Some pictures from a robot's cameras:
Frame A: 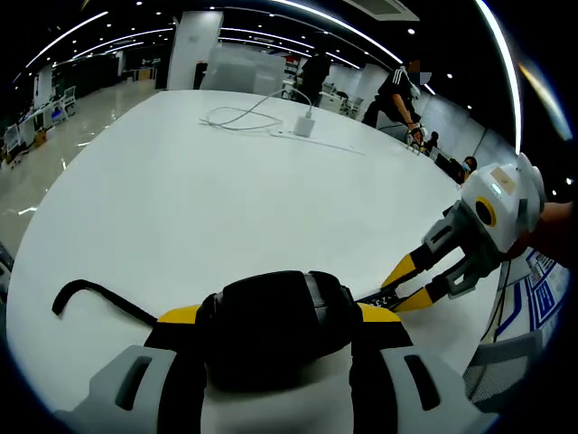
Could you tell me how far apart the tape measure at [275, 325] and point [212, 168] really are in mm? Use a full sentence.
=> The distance separating the tape measure at [275, 325] and point [212, 168] is roughly 252 mm.
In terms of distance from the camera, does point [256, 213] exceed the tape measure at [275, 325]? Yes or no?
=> Yes
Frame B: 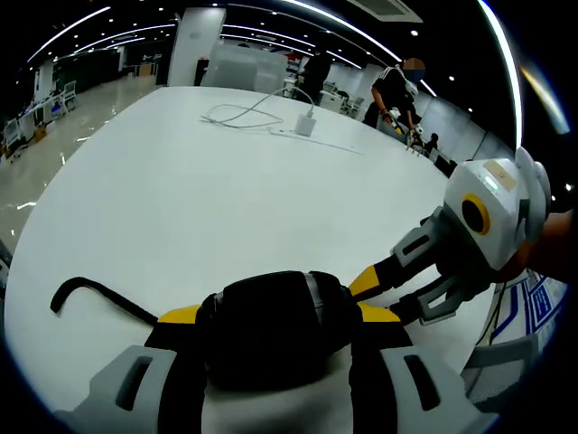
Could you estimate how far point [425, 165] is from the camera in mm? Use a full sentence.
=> Relative to the camera, point [425, 165] sits at a depth of 1007 mm.
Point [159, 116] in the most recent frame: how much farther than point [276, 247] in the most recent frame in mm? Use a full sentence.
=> Measured from the camera, point [159, 116] in the most recent frame sits behind point [276, 247] in the most recent frame by 158 mm.
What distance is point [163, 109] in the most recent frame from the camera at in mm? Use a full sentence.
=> The z-distance from the camera to point [163, 109] in the most recent frame is 391 mm.
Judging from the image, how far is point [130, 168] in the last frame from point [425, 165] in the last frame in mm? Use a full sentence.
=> In the real scene, point [130, 168] in the last frame and point [425, 165] in the last frame are separated by 1474 mm, point to point.
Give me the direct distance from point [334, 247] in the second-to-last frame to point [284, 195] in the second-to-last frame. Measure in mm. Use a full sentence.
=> distance from point [334, 247] in the second-to-last frame to point [284, 195] in the second-to-last frame is roughly 98 mm
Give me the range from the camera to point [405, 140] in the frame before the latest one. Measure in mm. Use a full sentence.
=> In camera coordinates, point [405, 140] in the frame before the latest one has a depth of 1224 mm.
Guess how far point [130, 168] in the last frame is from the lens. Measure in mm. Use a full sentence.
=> Point [130, 168] in the last frame is at a depth of 208 mm.
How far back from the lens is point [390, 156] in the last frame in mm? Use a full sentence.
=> The distance from the camera to point [390, 156] in the last frame is 657 mm.
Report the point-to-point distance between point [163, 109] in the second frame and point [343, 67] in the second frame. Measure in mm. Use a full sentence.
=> The estimated distance from point [343, 67] in the second frame to point [163, 109] in the second frame is 6651 mm.
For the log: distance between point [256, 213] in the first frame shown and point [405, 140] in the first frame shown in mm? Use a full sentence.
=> The 3D distance between point [256, 213] in the first frame shown and point [405, 140] in the first frame shown comes to 1559 mm.
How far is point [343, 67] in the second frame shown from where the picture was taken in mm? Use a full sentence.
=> From the look of it, point [343, 67] in the second frame shown is 4535 mm from the camera.
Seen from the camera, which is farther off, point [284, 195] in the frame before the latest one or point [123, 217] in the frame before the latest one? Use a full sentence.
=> Out of point [284, 195] in the frame before the latest one and point [123, 217] in the frame before the latest one, the one further from the camera is point [284, 195] in the frame before the latest one.
